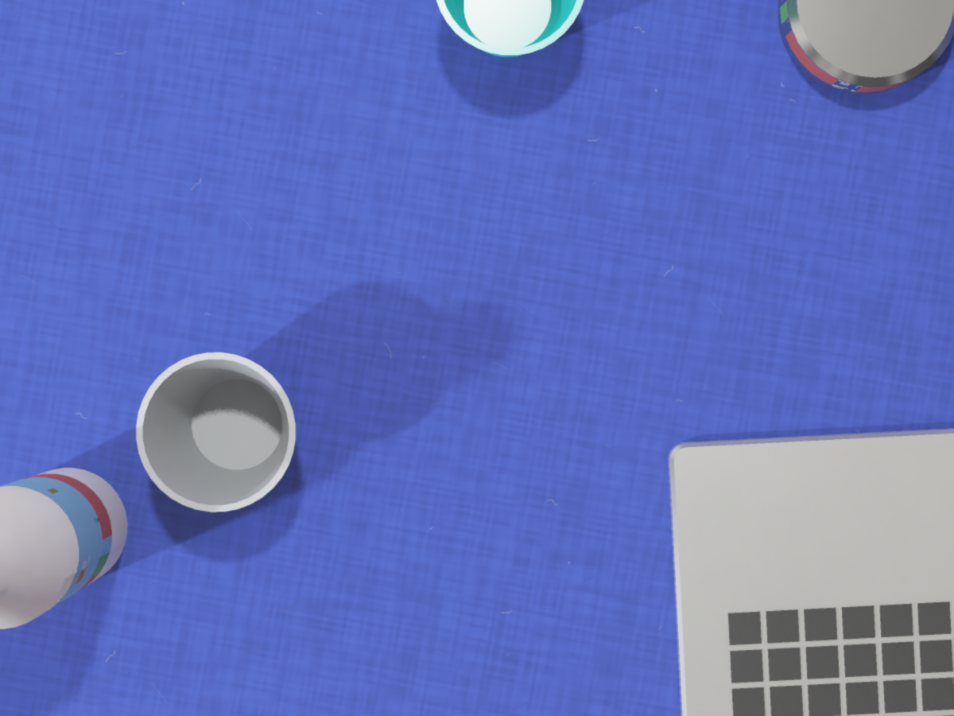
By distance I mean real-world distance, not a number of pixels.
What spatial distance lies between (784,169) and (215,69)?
0.292 meters

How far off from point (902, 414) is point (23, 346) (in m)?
0.447

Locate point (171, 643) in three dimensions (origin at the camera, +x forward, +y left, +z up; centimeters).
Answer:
(93.6, 15.5, -14.5)

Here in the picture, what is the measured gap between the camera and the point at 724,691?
0.924 metres

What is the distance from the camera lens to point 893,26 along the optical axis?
897 millimetres

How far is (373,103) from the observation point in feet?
3.060

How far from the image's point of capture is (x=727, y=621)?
92.4cm

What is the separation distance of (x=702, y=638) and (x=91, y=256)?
1.190 ft

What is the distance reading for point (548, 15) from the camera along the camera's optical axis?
928mm

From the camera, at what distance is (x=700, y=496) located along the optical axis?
92.3 cm

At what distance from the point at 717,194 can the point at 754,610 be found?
21.0 centimetres

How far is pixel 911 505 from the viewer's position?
0.923m

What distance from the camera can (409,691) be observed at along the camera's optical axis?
0.936 m

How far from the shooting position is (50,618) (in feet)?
3.070

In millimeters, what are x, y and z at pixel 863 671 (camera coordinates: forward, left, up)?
(923, -194, -157)

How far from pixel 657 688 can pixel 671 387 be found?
153 mm

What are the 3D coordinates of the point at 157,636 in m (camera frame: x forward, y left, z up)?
(0.936, 0.162, -0.141)

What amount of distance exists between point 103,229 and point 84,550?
0.183 metres
